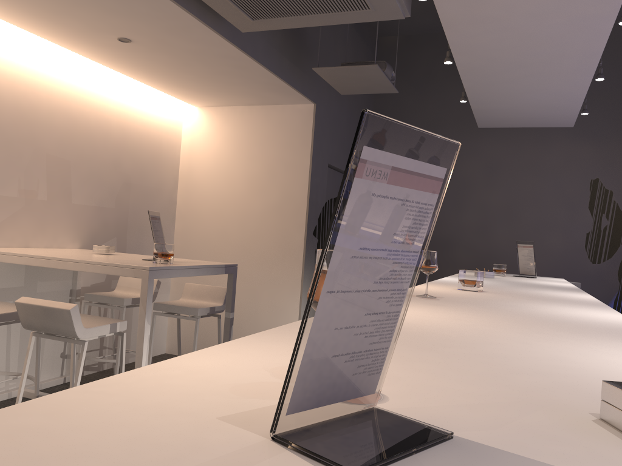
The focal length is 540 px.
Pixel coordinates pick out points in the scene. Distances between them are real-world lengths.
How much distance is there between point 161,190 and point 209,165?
0.54 m

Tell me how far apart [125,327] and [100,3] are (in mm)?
1914

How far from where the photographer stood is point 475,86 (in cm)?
423

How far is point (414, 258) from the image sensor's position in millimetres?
623

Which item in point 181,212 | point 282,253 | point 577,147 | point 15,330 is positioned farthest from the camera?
point 577,147

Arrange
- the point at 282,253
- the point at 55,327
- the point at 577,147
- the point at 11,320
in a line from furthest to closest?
the point at 577,147
the point at 282,253
the point at 11,320
the point at 55,327

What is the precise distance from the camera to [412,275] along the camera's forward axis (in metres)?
0.63

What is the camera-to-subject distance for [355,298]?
1.87 feet

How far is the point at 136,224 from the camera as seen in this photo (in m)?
5.11

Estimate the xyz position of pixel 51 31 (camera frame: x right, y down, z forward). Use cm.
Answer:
(-178, -138, 369)

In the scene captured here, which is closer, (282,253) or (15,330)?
(15,330)

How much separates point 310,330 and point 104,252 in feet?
12.0

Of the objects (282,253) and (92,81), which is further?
(282,253)

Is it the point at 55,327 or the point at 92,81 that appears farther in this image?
the point at 92,81

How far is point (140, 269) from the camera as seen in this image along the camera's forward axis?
9.92 ft

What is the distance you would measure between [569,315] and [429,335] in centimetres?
94

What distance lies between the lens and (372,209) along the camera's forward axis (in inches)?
21.3

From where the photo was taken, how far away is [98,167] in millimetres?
4613

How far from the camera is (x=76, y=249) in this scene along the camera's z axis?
431 centimetres

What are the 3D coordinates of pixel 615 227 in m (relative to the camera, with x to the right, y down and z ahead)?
(1.76, -0.03, 3.12)

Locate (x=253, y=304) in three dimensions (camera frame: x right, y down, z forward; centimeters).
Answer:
(-57, 70, 531)

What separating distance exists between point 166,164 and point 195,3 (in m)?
2.46

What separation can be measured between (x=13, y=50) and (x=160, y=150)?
5.74 ft
